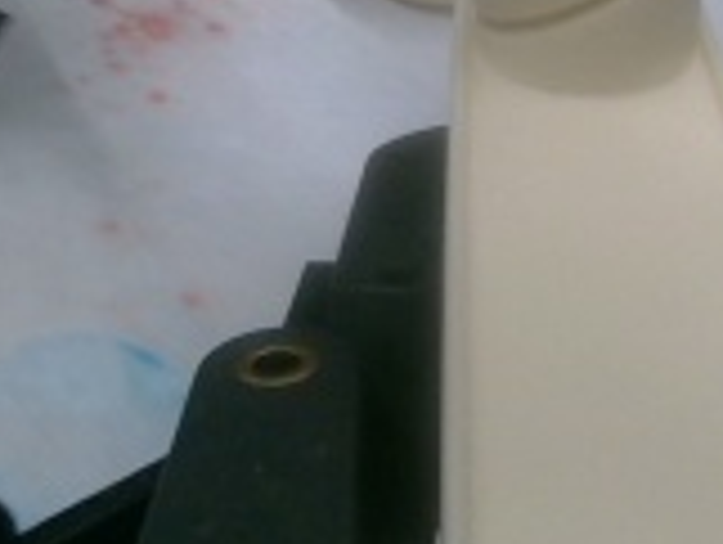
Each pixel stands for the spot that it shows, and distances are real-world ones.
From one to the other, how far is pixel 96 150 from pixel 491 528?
18.5cm

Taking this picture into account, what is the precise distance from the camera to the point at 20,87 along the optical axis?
251mm

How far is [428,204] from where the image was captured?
3.67 inches

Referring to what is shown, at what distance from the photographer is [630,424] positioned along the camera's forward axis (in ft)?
0.235

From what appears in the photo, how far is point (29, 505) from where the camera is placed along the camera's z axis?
172 mm

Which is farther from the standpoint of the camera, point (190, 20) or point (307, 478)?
point (190, 20)

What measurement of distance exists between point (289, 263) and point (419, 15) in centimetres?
9.8

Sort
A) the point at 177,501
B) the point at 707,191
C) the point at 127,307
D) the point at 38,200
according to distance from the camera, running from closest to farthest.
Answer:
the point at 177,501
the point at 707,191
the point at 127,307
the point at 38,200

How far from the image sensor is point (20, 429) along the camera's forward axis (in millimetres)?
182

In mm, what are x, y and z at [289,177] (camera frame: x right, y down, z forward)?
(-15, -22, 225)

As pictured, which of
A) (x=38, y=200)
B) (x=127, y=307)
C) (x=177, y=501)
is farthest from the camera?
(x=38, y=200)

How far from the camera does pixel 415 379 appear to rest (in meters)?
0.081

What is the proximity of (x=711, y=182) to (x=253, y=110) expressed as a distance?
0.556ft

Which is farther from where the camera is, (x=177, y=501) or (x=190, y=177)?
(x=190, y=177)

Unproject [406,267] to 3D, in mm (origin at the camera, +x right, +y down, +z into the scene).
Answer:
(4, 0, 85)

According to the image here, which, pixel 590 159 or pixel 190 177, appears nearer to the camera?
pixel 590 159

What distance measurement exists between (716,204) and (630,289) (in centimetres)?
1.3

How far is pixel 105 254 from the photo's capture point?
0.211m

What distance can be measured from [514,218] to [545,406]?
0.019m

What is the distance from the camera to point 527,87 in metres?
0.098

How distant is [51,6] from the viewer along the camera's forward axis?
27.5cm

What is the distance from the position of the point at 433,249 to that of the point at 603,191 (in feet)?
0.054

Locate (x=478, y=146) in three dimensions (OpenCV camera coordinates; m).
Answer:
(0.011, -0.012, 0.092)
